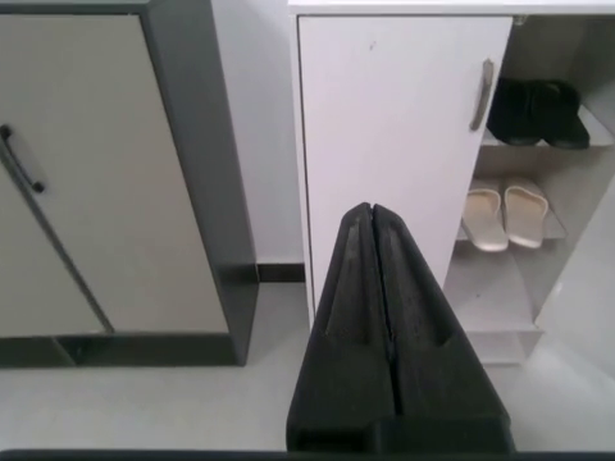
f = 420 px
Tell me how far it is between point (273,92) and the closed door at pixel (391,141). Give it in centimetres. Leave out the unit. 34.7
Between point (264,282) and the closed door at pixel (391,141), which is nearer the lens? closed door at pixel (391,141)
Say the depth of point (139,164). Give it in centimetres. Leave out the unit. 62.2
